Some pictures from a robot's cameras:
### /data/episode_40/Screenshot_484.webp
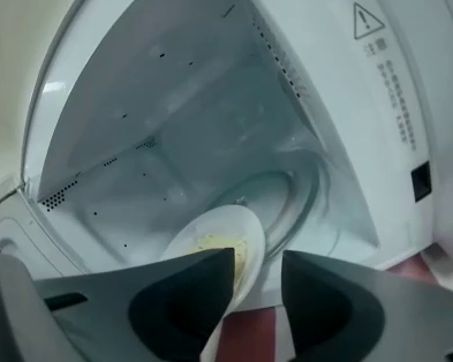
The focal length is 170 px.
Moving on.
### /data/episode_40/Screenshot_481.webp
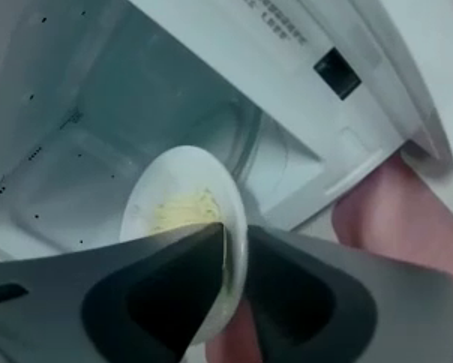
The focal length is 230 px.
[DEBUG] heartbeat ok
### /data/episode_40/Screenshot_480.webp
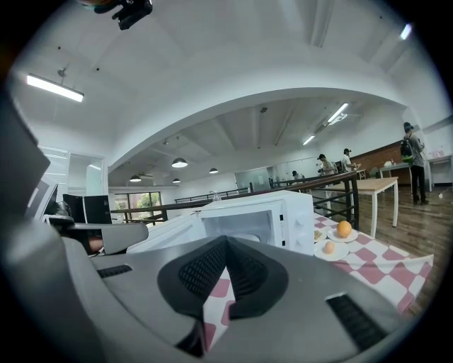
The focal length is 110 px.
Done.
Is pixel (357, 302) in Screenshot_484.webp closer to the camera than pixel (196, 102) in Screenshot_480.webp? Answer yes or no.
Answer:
yes
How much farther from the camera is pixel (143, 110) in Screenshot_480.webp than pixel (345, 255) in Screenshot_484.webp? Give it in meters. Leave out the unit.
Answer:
1.501
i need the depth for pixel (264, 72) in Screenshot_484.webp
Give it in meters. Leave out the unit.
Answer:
0.252
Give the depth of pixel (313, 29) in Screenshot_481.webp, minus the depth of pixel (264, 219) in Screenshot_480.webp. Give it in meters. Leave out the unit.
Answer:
-0.516
